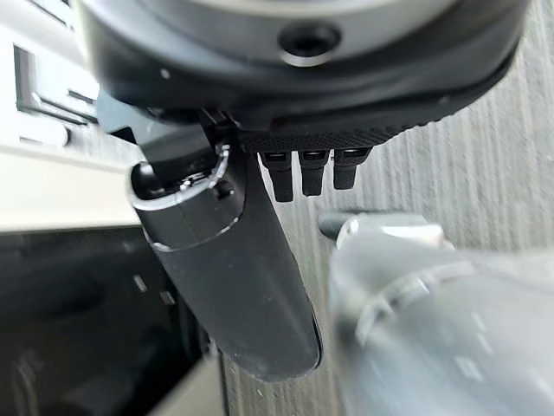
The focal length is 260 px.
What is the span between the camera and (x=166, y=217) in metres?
0.059

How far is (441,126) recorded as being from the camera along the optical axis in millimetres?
557

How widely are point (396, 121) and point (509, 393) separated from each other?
0.314 feet

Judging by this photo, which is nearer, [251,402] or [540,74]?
[540,74]

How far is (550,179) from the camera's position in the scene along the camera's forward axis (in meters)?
0.517

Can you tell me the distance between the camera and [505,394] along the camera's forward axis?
83 millimetres

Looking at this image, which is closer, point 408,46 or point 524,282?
point 408,46

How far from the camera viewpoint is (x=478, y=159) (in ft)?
1.786

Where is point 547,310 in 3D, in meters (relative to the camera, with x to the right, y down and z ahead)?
(0.105, 0.037, 0.099)

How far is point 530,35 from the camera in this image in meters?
0.514

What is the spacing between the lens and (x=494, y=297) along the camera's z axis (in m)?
0.110

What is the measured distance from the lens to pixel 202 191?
0.188 feet

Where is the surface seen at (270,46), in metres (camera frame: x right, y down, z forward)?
(-0.001, -0.027, 0.042)

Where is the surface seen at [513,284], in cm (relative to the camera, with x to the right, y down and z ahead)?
(10.7, 3.1, 11.7)

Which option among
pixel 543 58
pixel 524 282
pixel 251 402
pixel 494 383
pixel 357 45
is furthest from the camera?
pixel 251 402

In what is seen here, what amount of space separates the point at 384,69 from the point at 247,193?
0.039m

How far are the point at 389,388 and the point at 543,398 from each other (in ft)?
0.164

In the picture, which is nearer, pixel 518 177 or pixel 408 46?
pixel 408 46

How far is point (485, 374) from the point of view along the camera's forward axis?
0.294 ft

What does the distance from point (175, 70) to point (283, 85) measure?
0.74 inches

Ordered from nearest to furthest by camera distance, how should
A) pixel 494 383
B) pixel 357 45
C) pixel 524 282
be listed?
pixel 357 45, pixel 494 383, pixel 524 282

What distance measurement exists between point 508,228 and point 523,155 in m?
0.150

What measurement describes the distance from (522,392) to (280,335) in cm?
7.9
